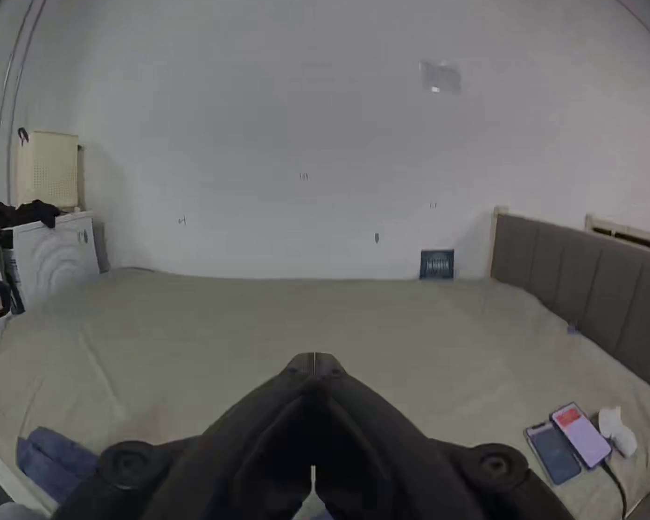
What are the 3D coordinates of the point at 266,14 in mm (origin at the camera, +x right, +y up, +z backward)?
(-289, 1224, -923)

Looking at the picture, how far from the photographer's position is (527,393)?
41.3 cm

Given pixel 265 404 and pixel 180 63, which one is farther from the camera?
pixel 180 63

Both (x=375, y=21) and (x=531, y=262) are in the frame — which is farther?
(x=375, y=21)

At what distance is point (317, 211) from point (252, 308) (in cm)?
53.6

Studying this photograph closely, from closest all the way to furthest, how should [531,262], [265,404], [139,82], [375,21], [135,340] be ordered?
[265,404]
[135,340]
[531,262]
[375,21]
[139,82]

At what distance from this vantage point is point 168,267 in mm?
1275

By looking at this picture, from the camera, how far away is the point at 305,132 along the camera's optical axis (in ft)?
3.58

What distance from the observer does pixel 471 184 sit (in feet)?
3.67

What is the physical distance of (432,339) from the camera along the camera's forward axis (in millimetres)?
667

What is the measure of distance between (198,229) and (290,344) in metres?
0.86

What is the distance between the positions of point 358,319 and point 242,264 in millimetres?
690

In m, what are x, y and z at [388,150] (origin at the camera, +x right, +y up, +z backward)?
(0.288, 0.486, -1.099)

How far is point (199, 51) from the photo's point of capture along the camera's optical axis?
3.213ft

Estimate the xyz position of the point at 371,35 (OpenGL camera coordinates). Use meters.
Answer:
(0.234, 1.062, -0.947)

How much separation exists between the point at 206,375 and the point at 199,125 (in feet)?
3.72

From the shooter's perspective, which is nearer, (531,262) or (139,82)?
(531,262)

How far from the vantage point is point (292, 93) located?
1044mm

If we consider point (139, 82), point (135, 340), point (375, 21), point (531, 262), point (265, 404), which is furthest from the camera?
point (139, 82)

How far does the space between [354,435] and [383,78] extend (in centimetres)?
131.7

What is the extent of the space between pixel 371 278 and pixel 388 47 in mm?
1118

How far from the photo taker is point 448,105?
102.6cm

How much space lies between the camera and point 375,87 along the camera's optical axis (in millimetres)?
1023
